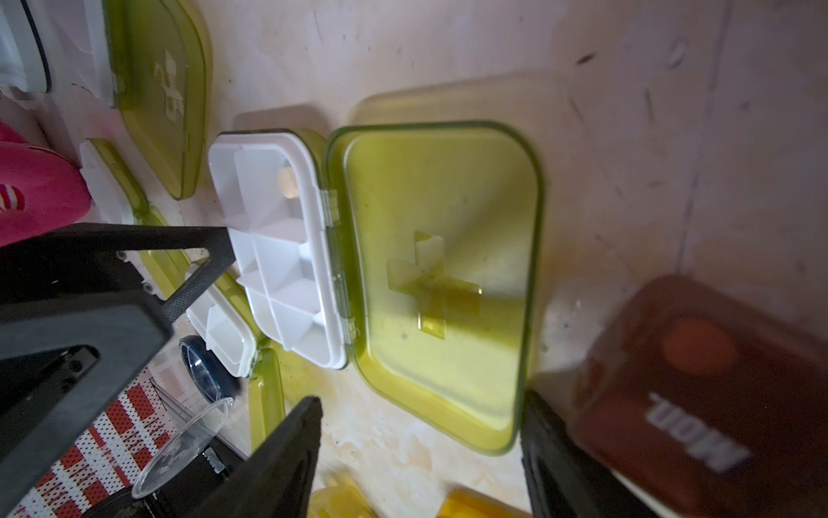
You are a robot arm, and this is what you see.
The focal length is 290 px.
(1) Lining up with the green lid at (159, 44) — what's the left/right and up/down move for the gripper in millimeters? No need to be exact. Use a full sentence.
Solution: The end effector points straight at the green lid at (159, 44) after shifting 128 millimeters to the left and 111 millimeters up.
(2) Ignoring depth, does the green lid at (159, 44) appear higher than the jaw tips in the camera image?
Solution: Yes.
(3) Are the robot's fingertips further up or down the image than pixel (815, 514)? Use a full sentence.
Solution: The robot's fingertips are further up in the image.
